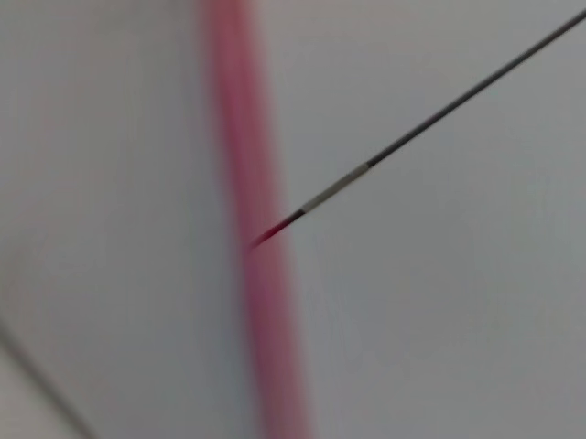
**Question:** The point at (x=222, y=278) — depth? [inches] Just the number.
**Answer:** 12.6

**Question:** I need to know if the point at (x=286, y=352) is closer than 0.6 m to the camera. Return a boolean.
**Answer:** true

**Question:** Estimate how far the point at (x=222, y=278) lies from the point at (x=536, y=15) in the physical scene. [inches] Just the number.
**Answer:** 8.5

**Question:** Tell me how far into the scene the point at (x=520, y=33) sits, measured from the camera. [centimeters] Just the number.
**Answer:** 28.2

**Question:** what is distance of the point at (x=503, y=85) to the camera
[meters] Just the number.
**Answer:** 0.285

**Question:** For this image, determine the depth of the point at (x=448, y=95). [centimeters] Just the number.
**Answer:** 29.6

